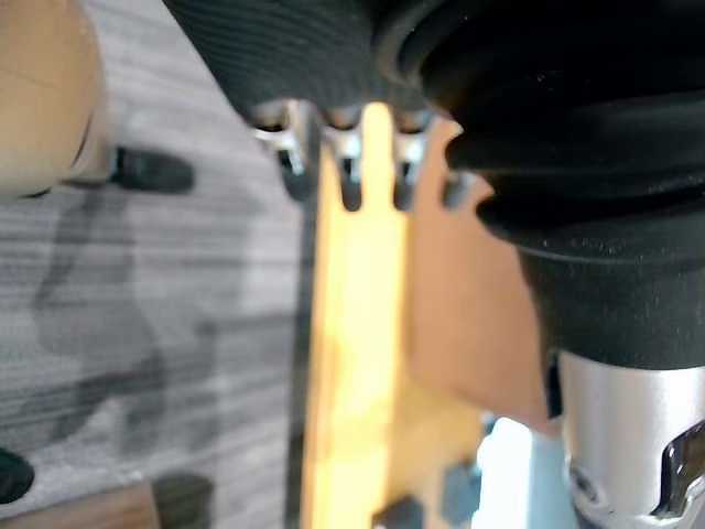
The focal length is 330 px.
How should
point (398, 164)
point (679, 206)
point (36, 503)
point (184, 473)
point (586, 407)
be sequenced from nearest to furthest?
1. point (679, 206)
2. point (586, 407)
3. point (398, 164)
4. point (36, 503)
5. point (184, 473)

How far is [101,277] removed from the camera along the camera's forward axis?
1.605ft

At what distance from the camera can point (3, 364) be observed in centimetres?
43.2

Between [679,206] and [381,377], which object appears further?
[381,377]

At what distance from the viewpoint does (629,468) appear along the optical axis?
0.246 feet

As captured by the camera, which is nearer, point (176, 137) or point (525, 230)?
point (525, 230)

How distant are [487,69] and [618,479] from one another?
93 millimetres

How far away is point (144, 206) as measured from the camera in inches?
20.23

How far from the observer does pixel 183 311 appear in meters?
0.560

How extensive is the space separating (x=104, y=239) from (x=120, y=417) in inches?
10.75

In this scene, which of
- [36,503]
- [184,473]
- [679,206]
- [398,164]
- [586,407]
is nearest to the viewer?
[679,206]

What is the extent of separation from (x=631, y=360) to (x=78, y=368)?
2.078ft

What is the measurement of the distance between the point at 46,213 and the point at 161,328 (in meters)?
0.218

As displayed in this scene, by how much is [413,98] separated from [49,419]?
63.9 centimetres

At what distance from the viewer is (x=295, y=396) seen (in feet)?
2.339

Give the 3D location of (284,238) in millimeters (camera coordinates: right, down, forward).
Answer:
(-156, -72, 661)

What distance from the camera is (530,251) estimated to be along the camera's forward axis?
0.068 m

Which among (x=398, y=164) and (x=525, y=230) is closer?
(x=525, y=230)

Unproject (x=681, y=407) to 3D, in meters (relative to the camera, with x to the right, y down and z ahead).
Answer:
(0.063, 0.026, 0.066)

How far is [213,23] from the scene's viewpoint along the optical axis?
69 millimetres

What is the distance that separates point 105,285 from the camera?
0.492 meters

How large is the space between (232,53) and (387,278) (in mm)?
486

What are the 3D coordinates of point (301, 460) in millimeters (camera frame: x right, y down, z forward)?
(-137, 407, 735)
